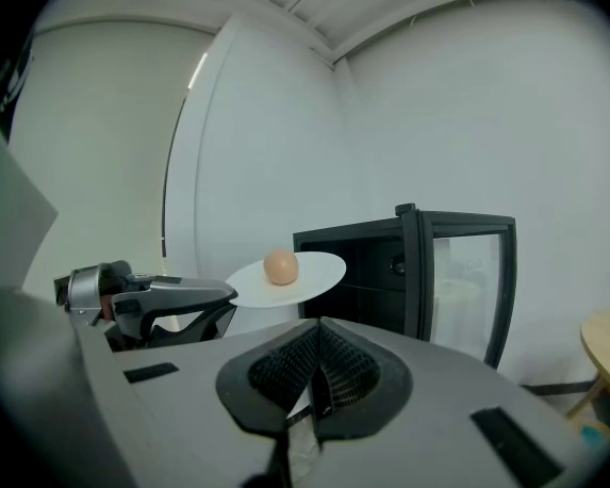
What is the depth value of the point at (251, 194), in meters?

0.606

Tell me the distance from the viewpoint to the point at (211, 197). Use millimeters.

519

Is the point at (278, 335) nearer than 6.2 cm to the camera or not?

nope

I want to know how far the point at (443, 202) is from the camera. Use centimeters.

62.6

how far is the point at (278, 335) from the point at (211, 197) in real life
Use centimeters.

58.1

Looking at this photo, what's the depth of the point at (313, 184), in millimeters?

786

